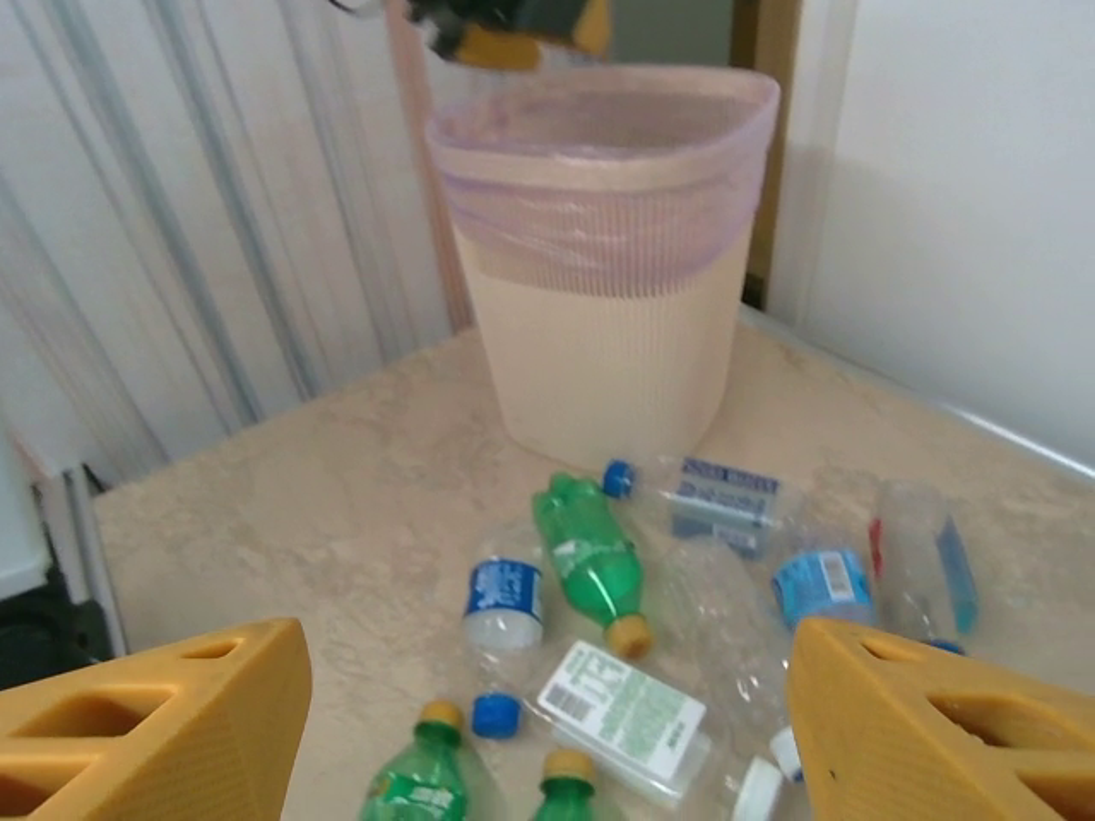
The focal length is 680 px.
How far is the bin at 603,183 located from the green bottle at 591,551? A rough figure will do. About 10 inches.
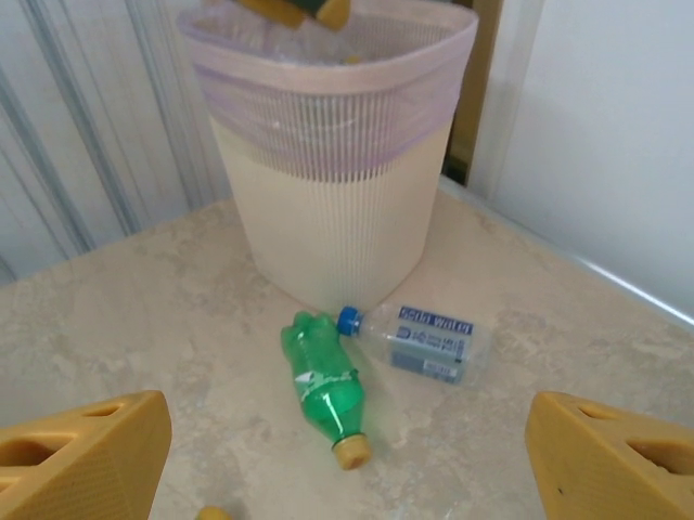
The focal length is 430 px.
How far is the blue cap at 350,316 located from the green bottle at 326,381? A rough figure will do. About 4 inches.
